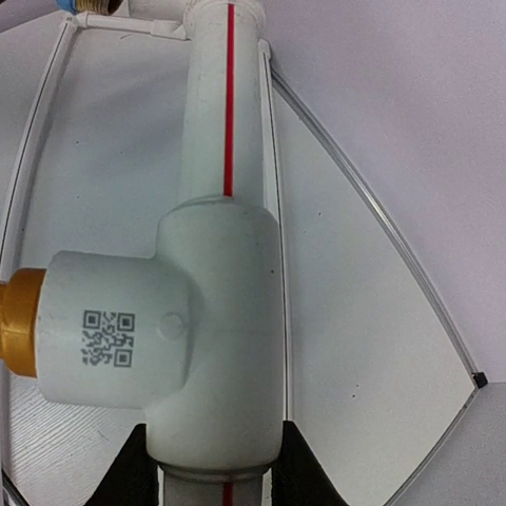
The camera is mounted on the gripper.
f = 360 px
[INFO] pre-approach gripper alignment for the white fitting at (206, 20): 5mm to the left, 112mm up
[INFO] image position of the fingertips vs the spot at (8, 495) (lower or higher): higher
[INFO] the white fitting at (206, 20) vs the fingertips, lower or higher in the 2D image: higher
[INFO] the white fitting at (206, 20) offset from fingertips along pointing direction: 73mm
